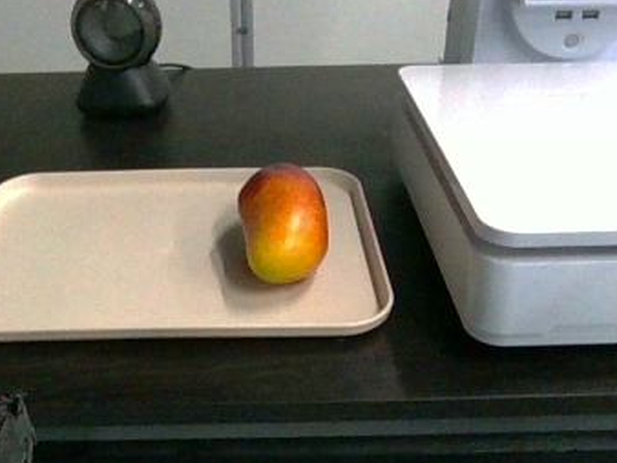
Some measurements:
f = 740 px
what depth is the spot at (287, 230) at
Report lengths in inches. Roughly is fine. 18 in
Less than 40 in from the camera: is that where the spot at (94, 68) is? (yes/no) yes
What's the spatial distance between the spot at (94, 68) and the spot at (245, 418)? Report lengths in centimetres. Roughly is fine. 49 cm
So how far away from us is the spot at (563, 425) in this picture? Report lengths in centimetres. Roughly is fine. 41 cm
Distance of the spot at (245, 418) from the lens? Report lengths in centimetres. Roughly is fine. 40 cm
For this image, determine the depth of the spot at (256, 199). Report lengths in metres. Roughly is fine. 0.49 m
